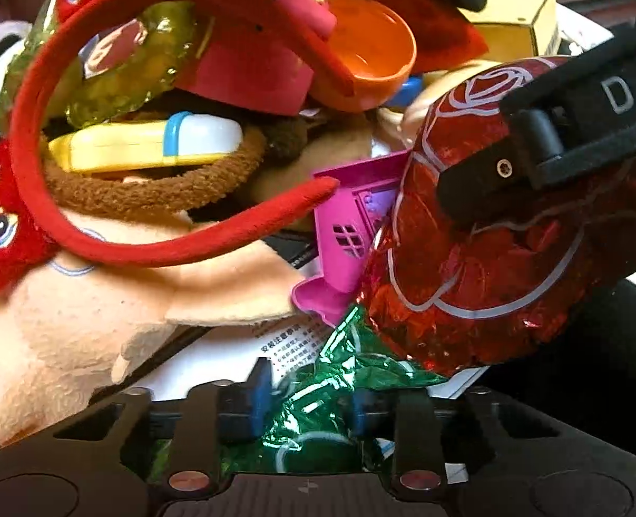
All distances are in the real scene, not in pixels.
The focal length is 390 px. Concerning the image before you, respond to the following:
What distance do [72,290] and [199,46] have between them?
0.373ft

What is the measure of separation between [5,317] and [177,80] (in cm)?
12.6

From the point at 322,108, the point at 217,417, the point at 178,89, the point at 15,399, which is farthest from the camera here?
the point at 322,108

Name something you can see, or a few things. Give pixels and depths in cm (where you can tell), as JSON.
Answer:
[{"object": "red headband", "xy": [26, 116]}, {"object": "magenta plastic toy house", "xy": [353, 229]}, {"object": "peach plush animal", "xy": [77, 331], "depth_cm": 12.5}]

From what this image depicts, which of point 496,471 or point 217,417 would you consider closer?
point 496,471

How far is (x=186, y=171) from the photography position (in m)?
0.160

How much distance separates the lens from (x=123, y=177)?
0.504 ft

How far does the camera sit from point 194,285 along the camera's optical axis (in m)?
0.157

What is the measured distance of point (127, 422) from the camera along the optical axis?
74 mm

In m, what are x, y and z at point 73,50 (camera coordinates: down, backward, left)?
(-0.090, -0.127, 0.102)

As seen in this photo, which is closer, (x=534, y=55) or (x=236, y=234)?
(x=236, y=234)

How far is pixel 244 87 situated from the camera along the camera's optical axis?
16.3 centimetres

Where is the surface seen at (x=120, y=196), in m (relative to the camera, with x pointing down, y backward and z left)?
(-0.025, -0.140, 0.077)

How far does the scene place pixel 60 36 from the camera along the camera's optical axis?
0.389 feet

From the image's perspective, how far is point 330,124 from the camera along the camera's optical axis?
204 millimetres

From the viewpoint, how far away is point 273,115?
0.182 m

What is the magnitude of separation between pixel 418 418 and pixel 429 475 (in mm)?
21

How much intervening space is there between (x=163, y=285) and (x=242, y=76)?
96mm
